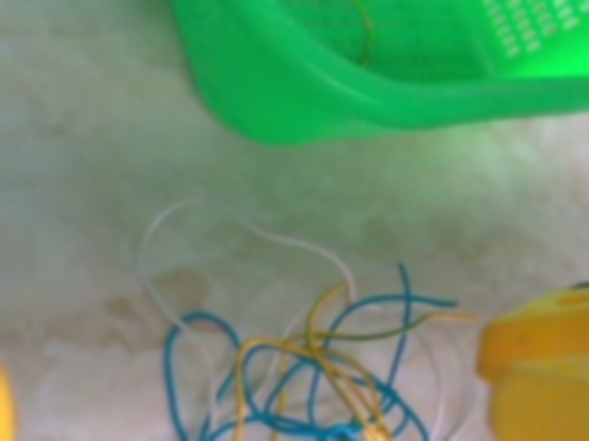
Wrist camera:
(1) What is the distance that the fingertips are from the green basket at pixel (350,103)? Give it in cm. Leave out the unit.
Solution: 10.5
